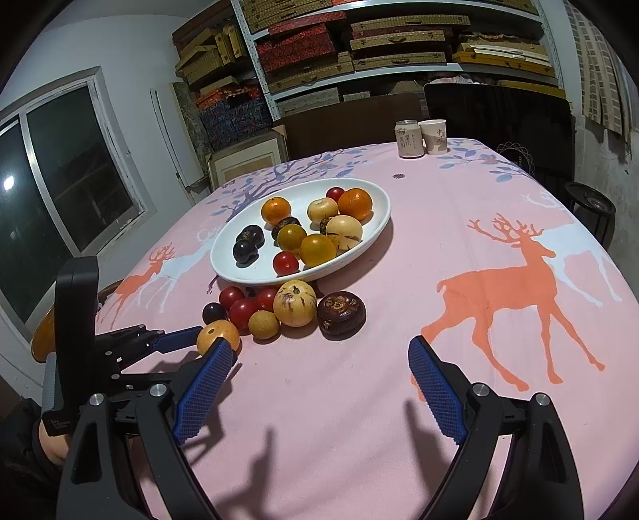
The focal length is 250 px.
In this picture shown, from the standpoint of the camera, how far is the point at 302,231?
292 mm

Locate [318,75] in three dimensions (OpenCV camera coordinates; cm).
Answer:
(-1.7, -113.0, 108.1)

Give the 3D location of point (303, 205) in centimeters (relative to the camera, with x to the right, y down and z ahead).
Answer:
(-3.1, -11.7, 41.5)

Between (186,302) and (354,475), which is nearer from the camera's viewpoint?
(354,475)

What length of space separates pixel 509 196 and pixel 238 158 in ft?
5.229

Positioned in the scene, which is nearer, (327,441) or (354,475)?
(354,475)

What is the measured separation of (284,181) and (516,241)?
1.786ft

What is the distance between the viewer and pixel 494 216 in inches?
10.43

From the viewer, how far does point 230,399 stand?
7.05 inches

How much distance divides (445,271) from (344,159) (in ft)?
1.648

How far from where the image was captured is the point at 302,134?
1.325 metres

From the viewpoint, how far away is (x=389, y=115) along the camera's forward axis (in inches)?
44.79

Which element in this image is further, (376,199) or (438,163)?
(438,163)

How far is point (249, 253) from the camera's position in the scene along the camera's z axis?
12.17 inches

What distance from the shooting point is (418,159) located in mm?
502

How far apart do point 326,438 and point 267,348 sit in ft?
0.335

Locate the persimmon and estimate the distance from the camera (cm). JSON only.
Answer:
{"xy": [221, 328], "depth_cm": 20.9}

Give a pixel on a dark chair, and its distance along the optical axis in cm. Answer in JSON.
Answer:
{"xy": [499, 116], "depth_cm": 85.2}

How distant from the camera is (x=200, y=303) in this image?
296 millimetres
